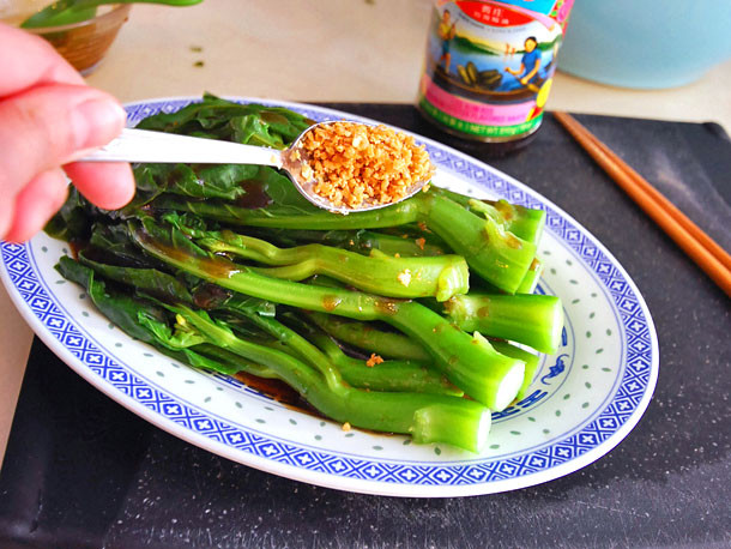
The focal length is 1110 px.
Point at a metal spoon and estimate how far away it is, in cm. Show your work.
Location: (224, 156)
Edge pixels: (78, 161), (418, 189)
Size in pixels = sqrt((418 - 78)^2 + (189 - 161)^2) = 341 px
Physical size: about 11.0 cm
Distance from the camera = focal length * physical size / size in pixels = 1110 * 11.0 / 341 = 35.8 cm
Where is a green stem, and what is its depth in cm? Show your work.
Location: (404, 317)
Edge pixels: (134, 234), (519, 378)
Size in pixels = sqrt((519 - 134)^2 + (378 - 234)^2) = 411 px
Physical size: about 14.3 cm
Distance from the camera = focal length * physical size / size in pixels = 1110 * 14.3 / 411 = 38.6 cm
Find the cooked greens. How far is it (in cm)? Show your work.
Location: (320, 285)
Edge pixels: (61, 210), (554, 350)
Size in pixels = sqrt((554 - 61)^2 + (350 - 210)^2) = 512 px
Physical size: about 18.2 cm
Distance from the camera = focal length * physical size / size in pixels = 1110 * 18.2 / 512 = 39.5 cm
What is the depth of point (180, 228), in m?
0.39
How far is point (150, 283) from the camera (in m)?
0.40
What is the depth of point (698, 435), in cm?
41.6
